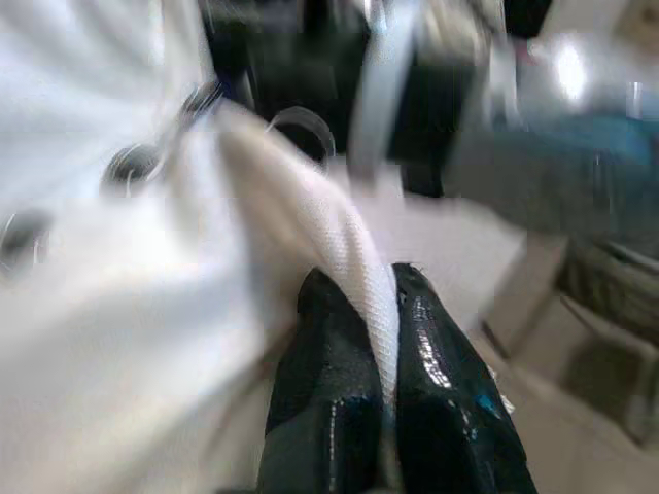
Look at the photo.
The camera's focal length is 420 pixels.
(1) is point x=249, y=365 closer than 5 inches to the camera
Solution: Yes.
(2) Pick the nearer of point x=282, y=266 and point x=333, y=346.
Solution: Point x=333, y=346.
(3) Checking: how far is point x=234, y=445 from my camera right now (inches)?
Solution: 3 inches.
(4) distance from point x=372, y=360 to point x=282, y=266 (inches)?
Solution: 1 inch.
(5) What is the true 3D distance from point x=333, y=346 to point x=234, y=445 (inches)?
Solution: 1 inch.
